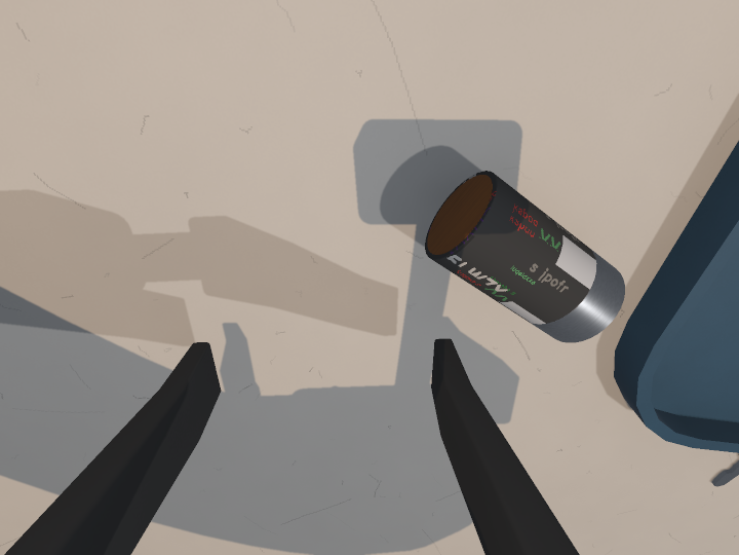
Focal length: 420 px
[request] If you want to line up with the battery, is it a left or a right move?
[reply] In this image, the battery sits on the gripper's right.
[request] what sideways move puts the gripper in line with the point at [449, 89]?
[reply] The lateral shift required before the jaws line up with the point at [449, 89] is 1.6 in to the right.
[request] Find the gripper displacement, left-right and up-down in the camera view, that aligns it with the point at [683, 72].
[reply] To face the point at [683, 72] head-on, the hand should translate 4.6 in to the right and 3.7 in up.
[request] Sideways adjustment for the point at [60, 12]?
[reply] The TCP must translate sideways to align with the point at [60, 12], by 2.7 in to the left.
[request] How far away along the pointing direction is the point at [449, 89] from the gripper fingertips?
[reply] To be level with the point at [449, 89], the gripper must still advance 1.0 in.
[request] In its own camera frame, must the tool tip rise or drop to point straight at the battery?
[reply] Judging by the wrist camera, the tool tip reaches alignment with the battery by moving up.
